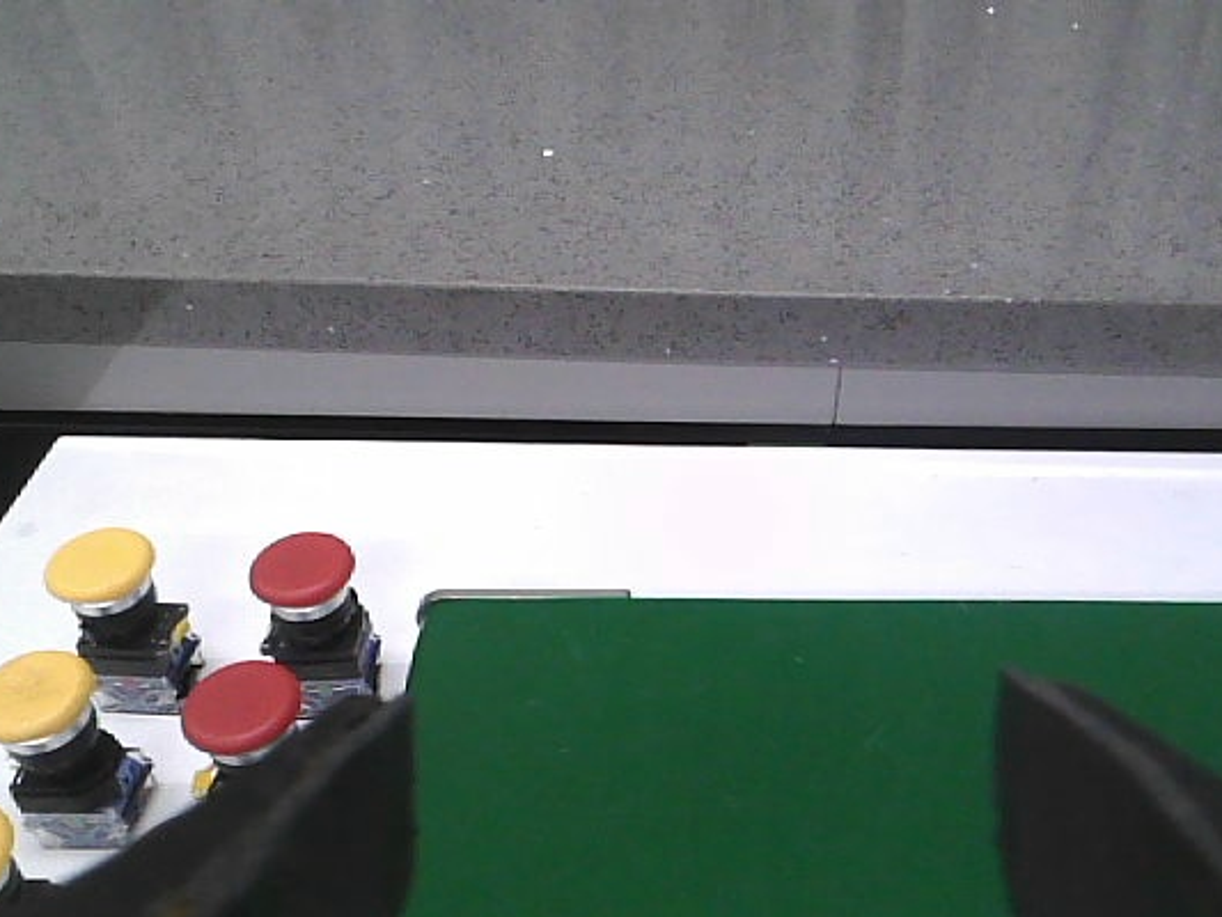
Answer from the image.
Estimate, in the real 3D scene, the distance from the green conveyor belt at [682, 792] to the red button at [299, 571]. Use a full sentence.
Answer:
As the crow flies, the green conveyor belt at [682, 792] to the red button at [299, 571] is 17.1 cm.
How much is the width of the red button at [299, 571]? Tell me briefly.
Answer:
The red button at [299, 571] has a width of 3.7 cm.
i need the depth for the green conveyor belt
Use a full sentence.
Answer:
The photo places the green conveyor belt at a depth of 36.3 cm.
